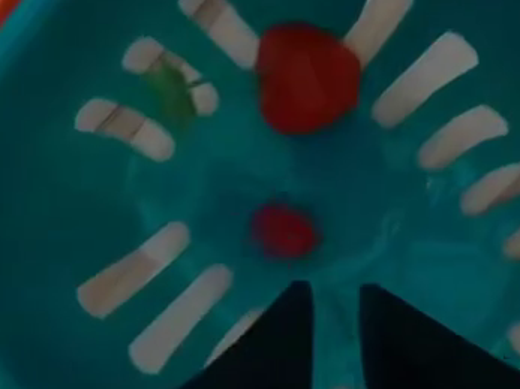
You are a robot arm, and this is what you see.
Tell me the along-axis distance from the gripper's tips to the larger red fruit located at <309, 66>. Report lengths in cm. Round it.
9 centimeters

